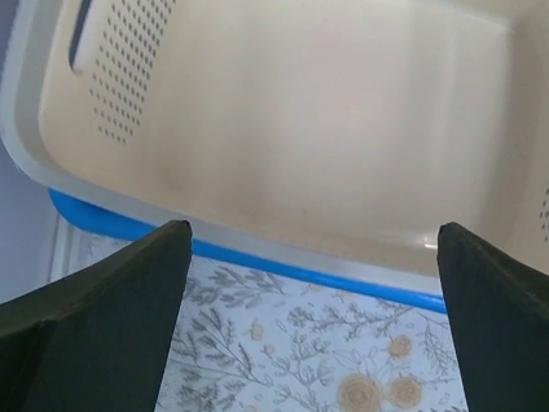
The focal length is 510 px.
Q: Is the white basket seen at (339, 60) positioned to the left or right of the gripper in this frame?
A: right
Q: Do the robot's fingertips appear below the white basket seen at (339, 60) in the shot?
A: yes
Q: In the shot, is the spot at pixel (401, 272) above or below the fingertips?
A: below
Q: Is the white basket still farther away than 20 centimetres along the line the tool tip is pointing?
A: yes
